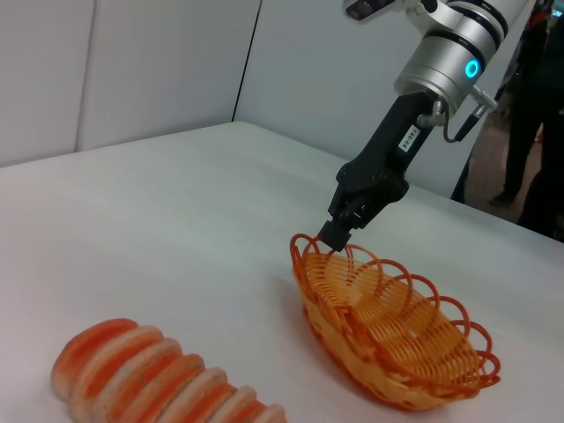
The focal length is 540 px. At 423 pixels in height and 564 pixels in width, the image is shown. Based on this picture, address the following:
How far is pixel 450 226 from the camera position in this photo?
2.323 ft

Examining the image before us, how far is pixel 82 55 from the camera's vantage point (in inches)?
21.15

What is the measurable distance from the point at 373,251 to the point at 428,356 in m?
0.19

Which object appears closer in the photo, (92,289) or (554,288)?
(92,289)

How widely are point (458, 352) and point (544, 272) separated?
34.3 centimetres

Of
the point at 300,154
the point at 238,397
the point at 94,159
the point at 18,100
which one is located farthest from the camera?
the point at 300,154

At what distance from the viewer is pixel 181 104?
743 millimetres

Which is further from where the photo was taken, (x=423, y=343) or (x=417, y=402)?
(x=423, y=343)

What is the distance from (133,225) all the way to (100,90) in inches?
7.72

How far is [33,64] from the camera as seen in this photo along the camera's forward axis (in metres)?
0.49

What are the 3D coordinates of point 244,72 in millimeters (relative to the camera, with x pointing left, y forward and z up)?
(52, 896, 236)

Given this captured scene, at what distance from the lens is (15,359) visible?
28.5 cm

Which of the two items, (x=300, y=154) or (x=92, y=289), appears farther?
(x=300, y=154)

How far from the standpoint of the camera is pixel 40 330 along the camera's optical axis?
1.022 ft

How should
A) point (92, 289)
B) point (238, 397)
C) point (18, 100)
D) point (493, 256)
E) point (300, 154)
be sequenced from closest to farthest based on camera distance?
point (238, 397) < point (92, 289) < point (18, 100) < point (493, 256) < point (300, 154)

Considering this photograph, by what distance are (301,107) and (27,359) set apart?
66.5 cm

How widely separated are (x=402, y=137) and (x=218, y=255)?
179 millimetres

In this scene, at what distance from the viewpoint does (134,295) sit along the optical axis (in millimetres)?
367

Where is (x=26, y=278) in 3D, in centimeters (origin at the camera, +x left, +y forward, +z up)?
(16.2, 35.2, -4.2)

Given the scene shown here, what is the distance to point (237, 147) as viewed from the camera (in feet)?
2.52

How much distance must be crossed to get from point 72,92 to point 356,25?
45.0 centimetres

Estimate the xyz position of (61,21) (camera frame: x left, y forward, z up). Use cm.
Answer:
(19.6, 49.6, 17.6)

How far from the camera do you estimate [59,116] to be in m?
0.54
